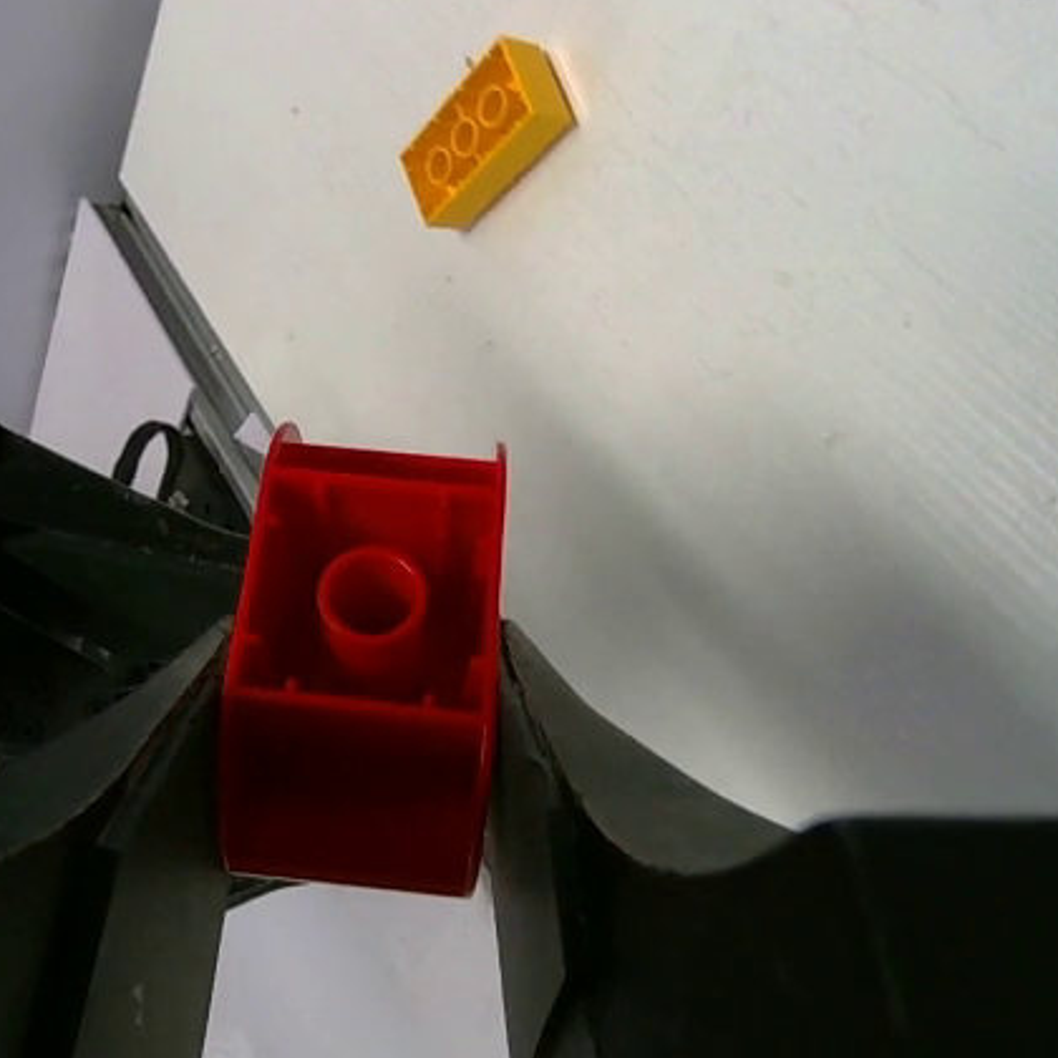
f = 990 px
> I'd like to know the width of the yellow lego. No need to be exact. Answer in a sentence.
The width across the yellow lego works out to 38mm.
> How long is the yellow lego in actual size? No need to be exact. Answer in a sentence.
The span of the yellow lego along its longest direction is 67mm.
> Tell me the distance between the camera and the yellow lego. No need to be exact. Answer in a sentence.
The yellow lego sits 330mm from the camera.
